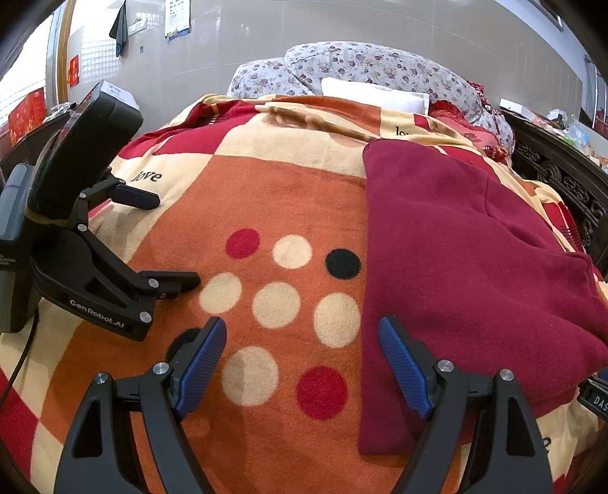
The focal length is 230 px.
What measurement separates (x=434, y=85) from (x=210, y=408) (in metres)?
1.128

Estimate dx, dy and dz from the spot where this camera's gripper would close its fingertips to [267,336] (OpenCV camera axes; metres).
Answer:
(-0.021, 0.013, 0.003)

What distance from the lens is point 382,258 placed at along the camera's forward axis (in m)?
0.134

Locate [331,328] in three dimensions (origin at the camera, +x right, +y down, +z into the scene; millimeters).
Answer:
(19, 45, 141)

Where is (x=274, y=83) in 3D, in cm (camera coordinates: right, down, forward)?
(-10.8, -67.7, 73.0)

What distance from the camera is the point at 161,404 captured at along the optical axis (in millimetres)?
50

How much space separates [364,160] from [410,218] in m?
0.114

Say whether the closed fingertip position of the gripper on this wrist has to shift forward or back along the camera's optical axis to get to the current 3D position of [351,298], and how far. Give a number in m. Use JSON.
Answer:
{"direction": "forward", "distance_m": 0.027}

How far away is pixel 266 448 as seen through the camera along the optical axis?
0.087 metres

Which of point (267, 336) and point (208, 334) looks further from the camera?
point (267, 336)

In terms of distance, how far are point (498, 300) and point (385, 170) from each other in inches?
5.79

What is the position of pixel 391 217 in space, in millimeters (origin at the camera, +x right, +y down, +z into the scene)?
(61, -27, 150)

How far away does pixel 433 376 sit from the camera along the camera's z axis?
0.062m

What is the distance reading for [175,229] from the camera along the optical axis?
0.185m

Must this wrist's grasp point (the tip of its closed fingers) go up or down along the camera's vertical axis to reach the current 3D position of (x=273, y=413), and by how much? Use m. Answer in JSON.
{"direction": "down", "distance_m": 0.047}

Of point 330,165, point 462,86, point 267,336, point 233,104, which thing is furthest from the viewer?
point 462,86

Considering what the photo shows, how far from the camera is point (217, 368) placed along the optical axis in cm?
11.6

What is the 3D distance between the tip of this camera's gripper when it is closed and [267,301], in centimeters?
3.1

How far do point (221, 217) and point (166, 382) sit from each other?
0.161 m

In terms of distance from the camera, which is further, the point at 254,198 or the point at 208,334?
the point at 254,198

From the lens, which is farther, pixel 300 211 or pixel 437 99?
pixel 437 99

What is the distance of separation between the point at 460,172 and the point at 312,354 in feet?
0.721

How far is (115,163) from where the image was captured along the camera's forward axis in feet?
0.937

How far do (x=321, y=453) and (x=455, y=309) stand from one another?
9.9cm

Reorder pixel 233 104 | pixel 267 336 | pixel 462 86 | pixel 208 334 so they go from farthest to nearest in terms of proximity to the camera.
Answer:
1. pixel 462 86
2. pixel 233 104
3. pixel 267 336
4. pixel 208 334

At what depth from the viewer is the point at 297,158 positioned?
10.06 inches

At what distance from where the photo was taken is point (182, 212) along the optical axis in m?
0.199
